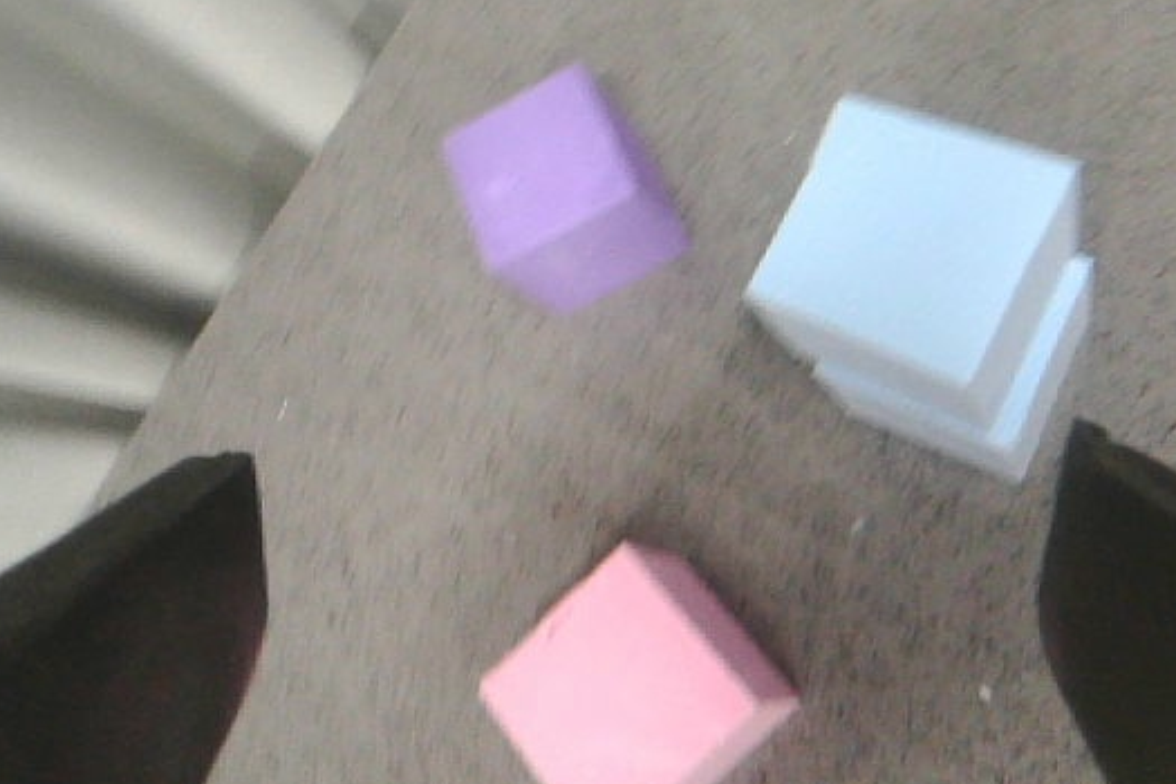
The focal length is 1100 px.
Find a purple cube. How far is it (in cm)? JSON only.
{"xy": [572, 216], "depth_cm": 36.6}
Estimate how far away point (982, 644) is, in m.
0.335
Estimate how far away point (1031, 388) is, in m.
0.296
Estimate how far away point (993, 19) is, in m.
0.402
